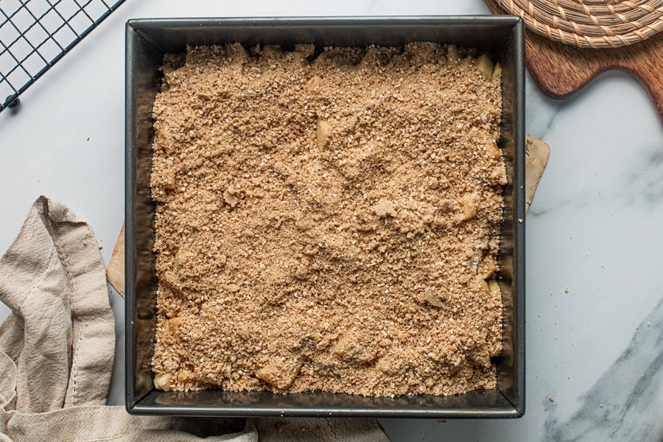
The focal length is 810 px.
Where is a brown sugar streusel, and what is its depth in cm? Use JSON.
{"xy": [328, 219], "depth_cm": 47.7}
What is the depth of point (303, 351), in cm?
47.7
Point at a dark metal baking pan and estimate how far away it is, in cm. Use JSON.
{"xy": [287, 37], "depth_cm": 48.1}
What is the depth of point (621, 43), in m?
0.508
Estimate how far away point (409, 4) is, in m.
0.527
